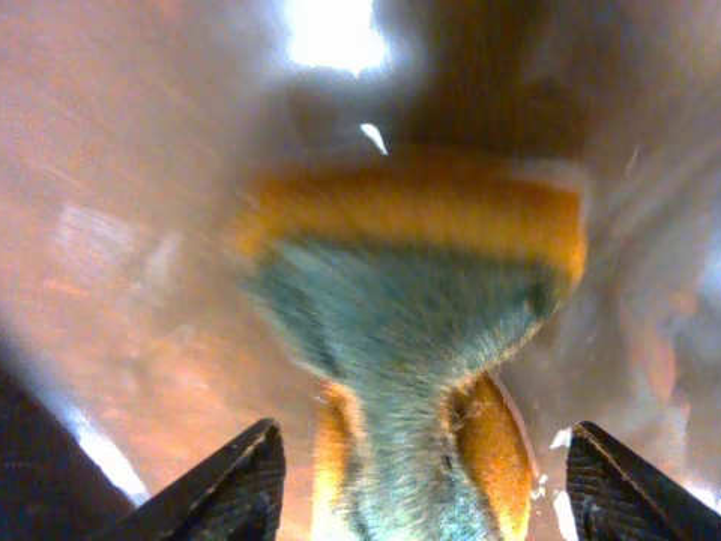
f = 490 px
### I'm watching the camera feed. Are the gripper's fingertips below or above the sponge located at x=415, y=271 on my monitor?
The gripper's fingertips appear below the sponge located at x=415, y=271 in the 2D image.

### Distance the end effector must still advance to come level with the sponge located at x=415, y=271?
Close to 0.5 centimeters.

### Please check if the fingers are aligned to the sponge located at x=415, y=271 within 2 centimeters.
no

